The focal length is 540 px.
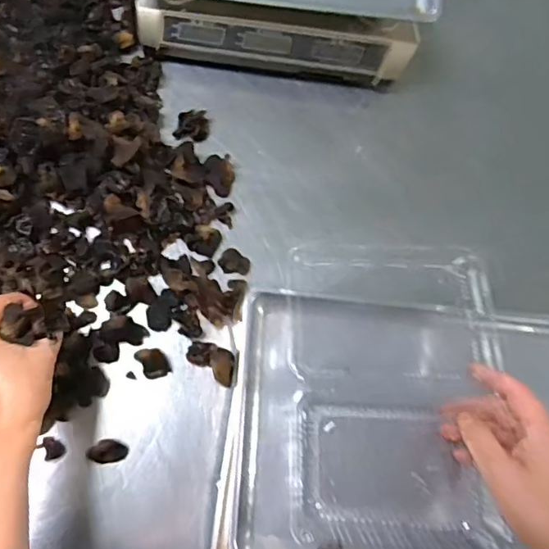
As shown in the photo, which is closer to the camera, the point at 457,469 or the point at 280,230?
the point at 457,469

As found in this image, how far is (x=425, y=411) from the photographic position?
0.528 metres

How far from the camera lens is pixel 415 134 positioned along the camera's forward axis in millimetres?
752

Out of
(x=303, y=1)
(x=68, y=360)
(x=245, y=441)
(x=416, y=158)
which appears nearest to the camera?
(x=245, y=441)

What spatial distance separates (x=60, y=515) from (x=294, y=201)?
17.66 inches

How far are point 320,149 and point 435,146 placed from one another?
146mm

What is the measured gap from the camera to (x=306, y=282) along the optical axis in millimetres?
647

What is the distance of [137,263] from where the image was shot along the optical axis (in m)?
0.612

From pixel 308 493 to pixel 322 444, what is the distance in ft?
0.146

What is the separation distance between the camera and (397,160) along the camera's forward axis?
0.737 meters

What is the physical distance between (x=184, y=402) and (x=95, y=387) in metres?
0.102

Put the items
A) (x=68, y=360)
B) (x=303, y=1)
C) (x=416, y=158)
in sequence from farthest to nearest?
1. (x=416, y=158)
2. (x=303, y=1)
3. (x=68, y=360)

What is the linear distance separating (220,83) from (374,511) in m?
0.525

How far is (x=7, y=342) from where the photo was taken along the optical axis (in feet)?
1.408

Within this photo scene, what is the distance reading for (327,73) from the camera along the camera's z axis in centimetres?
72.4

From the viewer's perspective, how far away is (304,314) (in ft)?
1.741

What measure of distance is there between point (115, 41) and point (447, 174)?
1.498ft

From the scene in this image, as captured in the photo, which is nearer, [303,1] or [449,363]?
[449,363]

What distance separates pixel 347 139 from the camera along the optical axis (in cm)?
72.6

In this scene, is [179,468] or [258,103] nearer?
[179,468]

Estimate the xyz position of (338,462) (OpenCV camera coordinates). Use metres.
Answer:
(0.051, 0.168, 0.514)

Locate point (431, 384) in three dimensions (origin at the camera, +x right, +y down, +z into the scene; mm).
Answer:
(144, 107, 579)

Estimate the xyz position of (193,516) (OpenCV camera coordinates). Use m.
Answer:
(-0.089, 0.257, 0.576)
